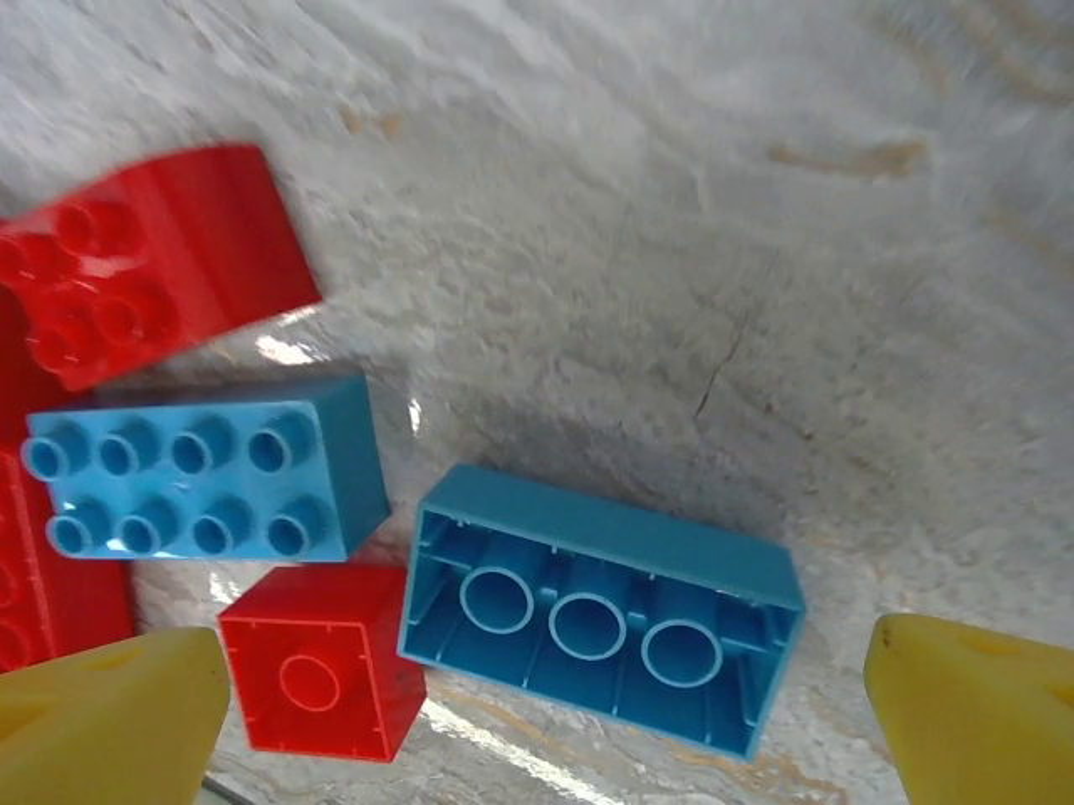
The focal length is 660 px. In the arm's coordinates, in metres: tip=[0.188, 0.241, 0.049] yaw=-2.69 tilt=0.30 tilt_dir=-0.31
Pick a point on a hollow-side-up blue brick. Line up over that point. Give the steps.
Hollow-side-up blue brick: pixel (596, 604)
Going straight down, the gripper lands at: (568, 590)
Offset right in the picture ≈ 0.004 m
Offset up in the picture ≈ -0.006 m
Picture right, in the arm's axes = (cos(yaw), sin(yaw)) = (cos(-2.69), sin(-2.69)) = (-0.900, -0.436)
Picture up, in the arm's axes = (-sin(yaw), cos(yaw)) = (0.436, -0.900)
Move = offset right * picture right + offset up * picture up = 0.004 * (-0.900, -0.436) + (-0.006) * (0.436, -0.900) = (-0.006, 0.004) m
Target = tip + move = (0.188, 0.241) + (-0.006, 0.004) = (0.182, 0.245) m
Length of the move = sqrt((-0.006)^2 + 0.004^2) = 0.007 m
Lined up before the move (within 0.02 m)? 0.007 < 0.02, so yes
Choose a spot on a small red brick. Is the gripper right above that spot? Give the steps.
Small red brick: pixel (319, 681)
Going straight down, the gripper lands at: (568, 590)
Offset right in the picture ≈ -0.050 m
Offset up in the picture ≈ -0.026 m
Picture right, in the arm's axes = (cos(yaw), sin(yaw)) = (cos(-2.69), sin(-2.69)) = (-0.900, -0.436)
Picture up, in the arm's axes = (-sin(yaw), cos(yaw)) = (0.436, -0.900)
Move = offset right * picture right + offset up * picture up = -0.050 * (-0.900, -0.436) + (-0.026) * (0.436, -0.900) = (0.034, 0.045) m
Target = tip + move = (0.188, 0.241) + (0.034, 0.045) = (0.222, 0.286) m
Length of the move = sqrt(0.034^2 + 0.045^2) = 0.056 m
Lined up (within 0.02 m)? 0.056 >= 0.02, so no
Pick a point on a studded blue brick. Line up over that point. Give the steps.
Studded blue brick: pixel (195, 488)
Going straight down, the gripper lands at: (568, 590)
Offset right in the picture ≈ -0.073 m
Offset up in the picture ≈ 0.013 m
Picture right, in the arm's axes = (cos(yaw), sin(yaw)) = (cos(-2.69), sin(-2.69)) = (-0.900, -0.436)
Picture up, in the arm's axes = (-sin(yaw), cos(yaw)) = (0.436, -0.900)
Move = offset right * picture right + offset up * picture up = -0.073 * (-0.900, -0.436) + 0.013 * (0.436, -0.900) = (0.071, 0.020) m
Target = tip + move = (0.188, 0.241) + (0.071, 0.020) = (0.259, 0.261) m
Length of the move = sqrt(0.071^2 + 0.020^2) = 0.074 m
Lined up before the move (within 0.02 m)? 0.074 >= 0.02, so no
